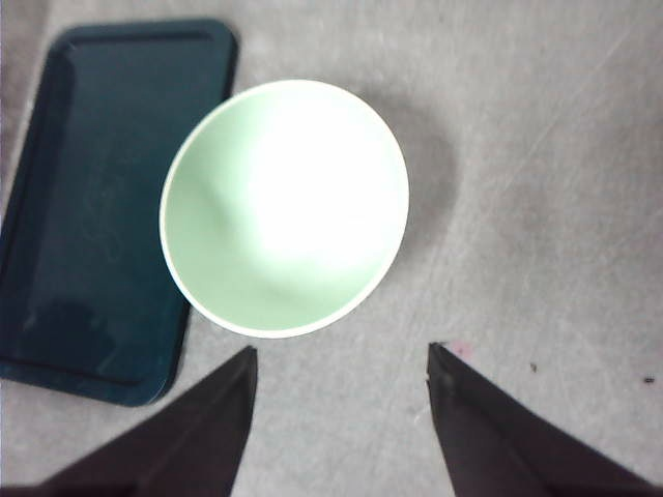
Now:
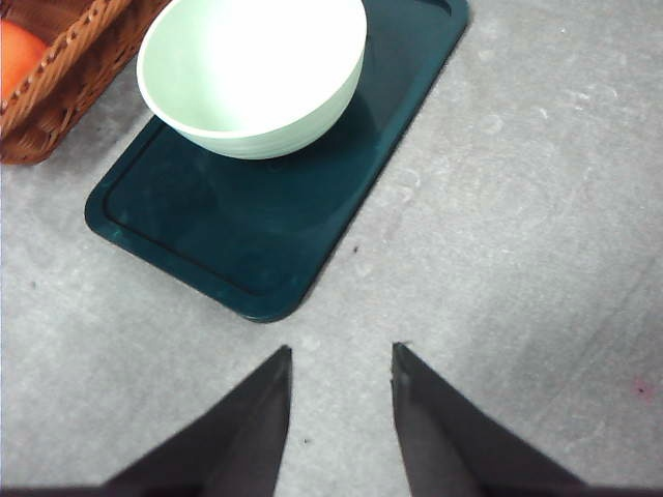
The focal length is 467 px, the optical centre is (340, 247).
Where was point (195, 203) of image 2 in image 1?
[61, 317]
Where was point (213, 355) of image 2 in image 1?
hidden
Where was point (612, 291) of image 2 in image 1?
[417, 272]
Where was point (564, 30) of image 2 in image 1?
[322, 23]
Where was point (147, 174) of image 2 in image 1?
[14, 304]
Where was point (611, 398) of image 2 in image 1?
hidden
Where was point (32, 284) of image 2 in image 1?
out of view
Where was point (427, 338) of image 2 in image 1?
[284, 368]
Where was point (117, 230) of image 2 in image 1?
[8, 366]
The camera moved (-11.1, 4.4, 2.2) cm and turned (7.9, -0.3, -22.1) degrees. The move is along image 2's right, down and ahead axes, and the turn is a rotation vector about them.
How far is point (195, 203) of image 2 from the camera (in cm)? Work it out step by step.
Same point in image 1: (61, 317)
Lens distortion: small
Without the rotation = (61, 317) rotated by (-7.9, 0.3, 22.1) degrees = (42, 270)
Parallax in x = 42 - 195 = -153 px
Pixels from centre = 42 - 340 = -298 px
Depth = (focal length * move right - pixels from centre * move ahead) / parallax = (467 * (-11.1) - (-298) * 2.2) / (-153) = (-5183.7 - (-655.6)) / (-153) = -4528.1 / (-153) = 29.6 cm
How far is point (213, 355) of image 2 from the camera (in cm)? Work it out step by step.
Same point in image 1: hidden, so can't triangulate
Depth ≈ 26.1 cm
